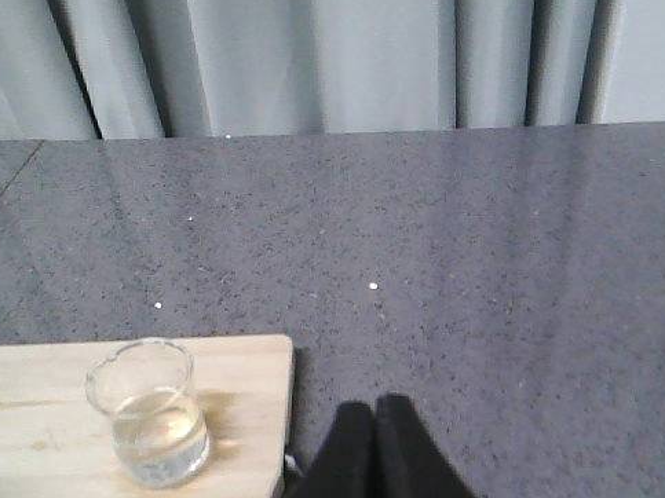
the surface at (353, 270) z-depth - 51.3 centimeters
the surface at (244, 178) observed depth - 63.6 centimeters
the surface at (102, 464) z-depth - 36.3 centimeters
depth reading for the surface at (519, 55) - 65.6 centimeters
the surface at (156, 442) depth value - 32.8 centimeters
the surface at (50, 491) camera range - 35.1 centimeters
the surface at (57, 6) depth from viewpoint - 65.7 centimeters
